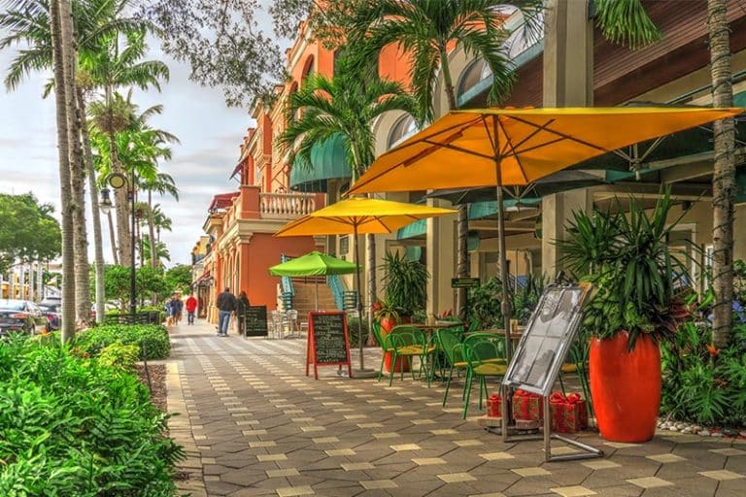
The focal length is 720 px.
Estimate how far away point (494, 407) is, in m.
6.41
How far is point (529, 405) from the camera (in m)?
6.25
